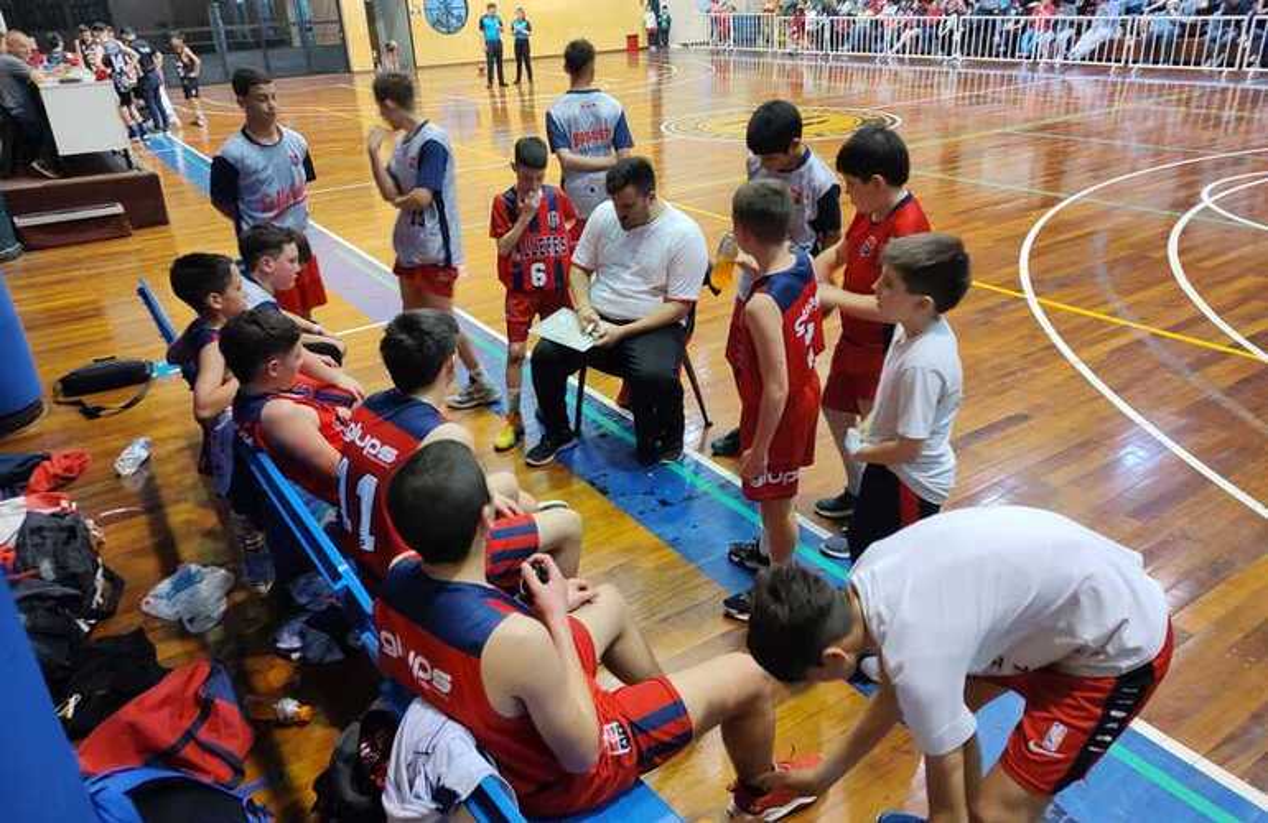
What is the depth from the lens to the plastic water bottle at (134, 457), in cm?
470.7
